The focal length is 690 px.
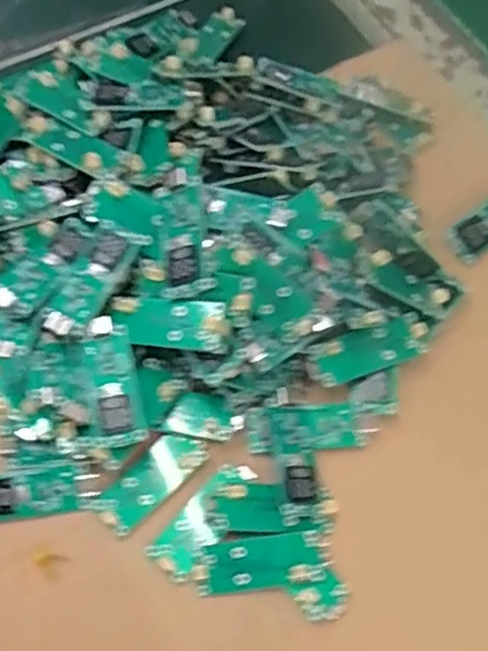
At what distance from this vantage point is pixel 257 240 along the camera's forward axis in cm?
27.5

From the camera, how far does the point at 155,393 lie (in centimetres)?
27.8

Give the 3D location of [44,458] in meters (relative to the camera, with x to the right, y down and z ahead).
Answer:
(-0.081, 0.054, 0.271)

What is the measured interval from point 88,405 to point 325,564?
0.11m

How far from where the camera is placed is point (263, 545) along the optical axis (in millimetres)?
260

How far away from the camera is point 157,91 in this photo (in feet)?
1.04

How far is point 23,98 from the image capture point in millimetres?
326

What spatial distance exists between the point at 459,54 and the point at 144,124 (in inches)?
7.65

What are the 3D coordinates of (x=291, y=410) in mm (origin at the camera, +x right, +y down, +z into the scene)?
(19, 36, 283)

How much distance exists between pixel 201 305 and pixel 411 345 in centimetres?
9.4

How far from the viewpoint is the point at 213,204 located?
0.948 feet

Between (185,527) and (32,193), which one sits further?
(32,193)

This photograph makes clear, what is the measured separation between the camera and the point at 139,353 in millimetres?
286

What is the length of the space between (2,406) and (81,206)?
0.300 ft

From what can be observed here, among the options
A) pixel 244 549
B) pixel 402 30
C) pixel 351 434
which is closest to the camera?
pixel 244 549

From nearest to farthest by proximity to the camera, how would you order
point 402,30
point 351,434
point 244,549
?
1. point 244,549
2. point 351,434
3. point 402,30

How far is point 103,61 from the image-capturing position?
34.0 cm

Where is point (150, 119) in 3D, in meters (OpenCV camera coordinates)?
(-0.042, -0.089, 0.315)

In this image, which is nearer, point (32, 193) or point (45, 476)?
point (45, 476)

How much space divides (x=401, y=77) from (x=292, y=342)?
0.600 feet

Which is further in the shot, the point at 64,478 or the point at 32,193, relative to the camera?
the point at 32,193

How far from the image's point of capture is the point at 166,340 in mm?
271

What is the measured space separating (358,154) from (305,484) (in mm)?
151
